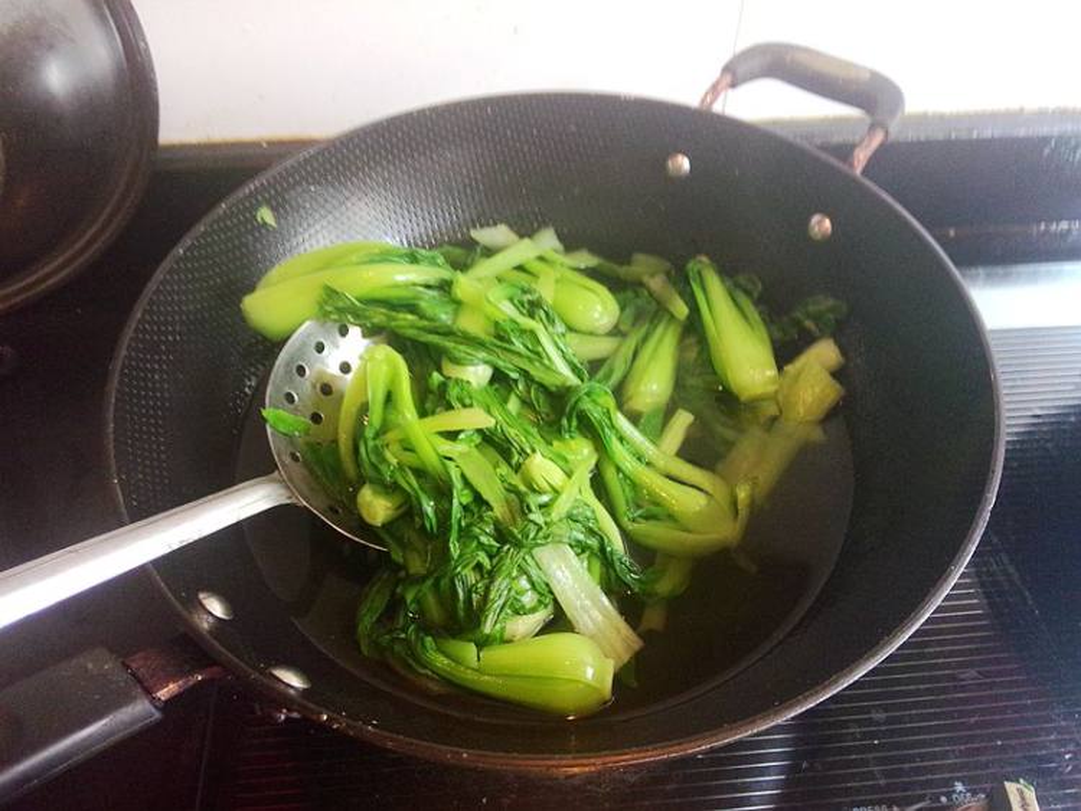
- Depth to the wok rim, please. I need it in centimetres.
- 40.4 cm.
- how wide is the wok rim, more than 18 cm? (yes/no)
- Yes.
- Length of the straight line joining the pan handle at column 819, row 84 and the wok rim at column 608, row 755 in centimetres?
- 29.5 cm.
